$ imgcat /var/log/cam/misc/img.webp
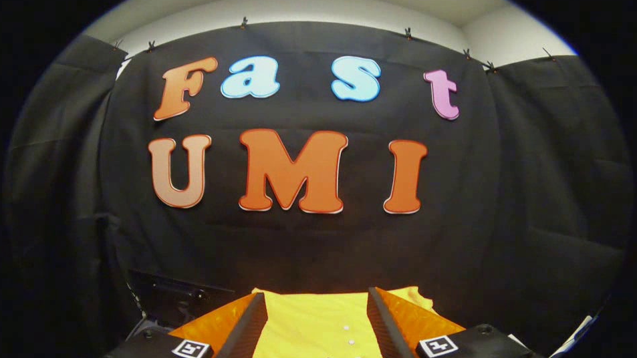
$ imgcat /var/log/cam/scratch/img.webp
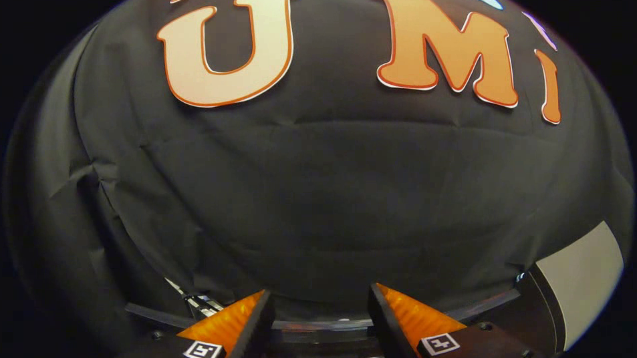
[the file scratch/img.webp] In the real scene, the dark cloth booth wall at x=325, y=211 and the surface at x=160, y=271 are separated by 59.8cm, point to point.
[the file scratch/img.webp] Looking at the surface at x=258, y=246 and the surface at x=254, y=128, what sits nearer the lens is the surface at x=254, y=128.
